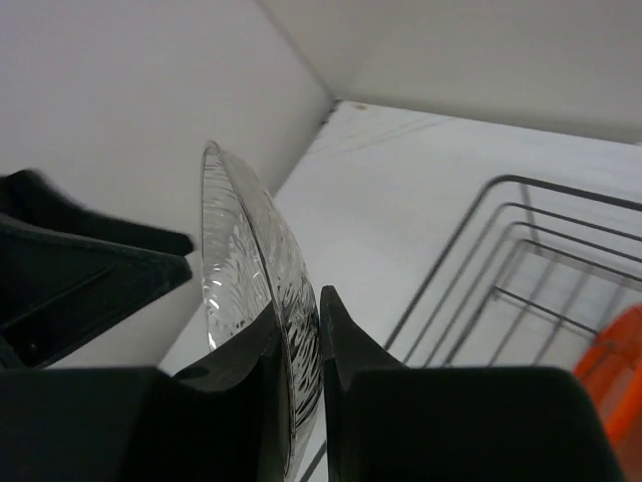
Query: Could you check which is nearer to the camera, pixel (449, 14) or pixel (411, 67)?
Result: Pixel (449, 14).
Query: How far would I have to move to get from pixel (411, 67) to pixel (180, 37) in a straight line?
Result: 34.4 cm.
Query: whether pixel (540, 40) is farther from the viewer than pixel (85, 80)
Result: No.
